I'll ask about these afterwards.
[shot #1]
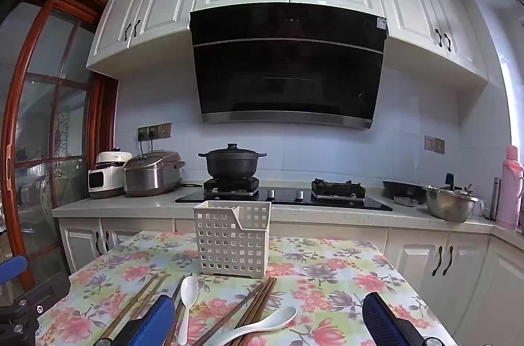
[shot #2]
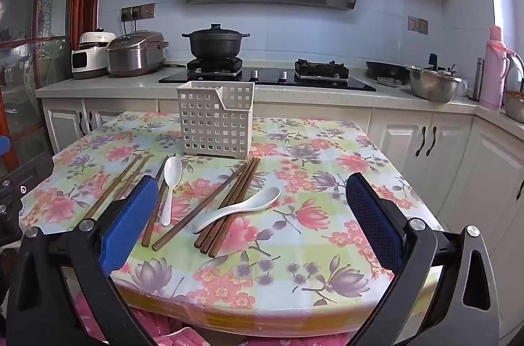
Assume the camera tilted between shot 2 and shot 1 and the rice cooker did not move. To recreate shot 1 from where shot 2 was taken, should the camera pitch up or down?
up
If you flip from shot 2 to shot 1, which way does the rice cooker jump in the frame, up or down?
down
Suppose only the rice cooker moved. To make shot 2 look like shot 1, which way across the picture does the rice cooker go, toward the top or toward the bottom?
toward the bottom
